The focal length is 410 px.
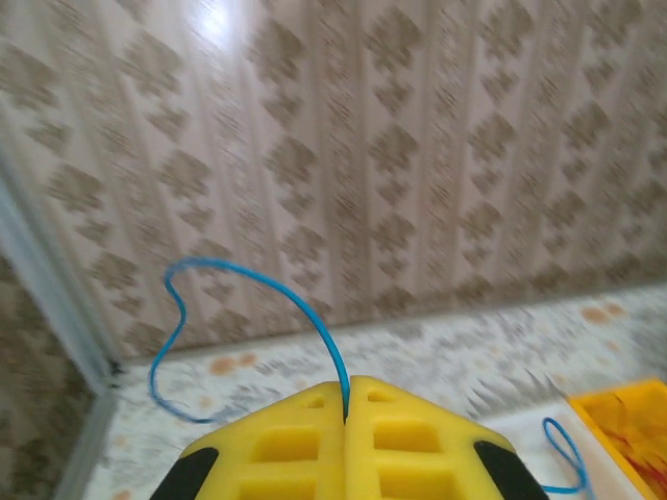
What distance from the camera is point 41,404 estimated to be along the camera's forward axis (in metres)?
0.540

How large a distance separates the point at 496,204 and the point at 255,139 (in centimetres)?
37.5

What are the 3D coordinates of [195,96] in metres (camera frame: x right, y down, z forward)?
(-0.171, -0.187, 0.488)

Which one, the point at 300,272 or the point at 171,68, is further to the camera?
the point at 300,272

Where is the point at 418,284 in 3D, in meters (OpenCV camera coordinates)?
(0.139, 0.058, 0.694)

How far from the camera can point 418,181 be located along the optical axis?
590 millimetres

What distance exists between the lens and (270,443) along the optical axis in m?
0.073

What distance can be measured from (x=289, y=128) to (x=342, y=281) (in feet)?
0.866

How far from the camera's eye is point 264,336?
710 millimetres

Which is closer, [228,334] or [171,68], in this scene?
[171,68]

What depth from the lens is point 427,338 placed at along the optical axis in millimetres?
659

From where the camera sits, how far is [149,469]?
50.8 cm

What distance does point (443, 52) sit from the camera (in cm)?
49.8

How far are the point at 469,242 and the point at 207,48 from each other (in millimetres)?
468

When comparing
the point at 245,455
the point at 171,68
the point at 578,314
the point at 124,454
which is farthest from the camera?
the point at 578,314

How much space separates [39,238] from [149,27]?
313 millimetres

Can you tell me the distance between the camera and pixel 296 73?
0.490 m
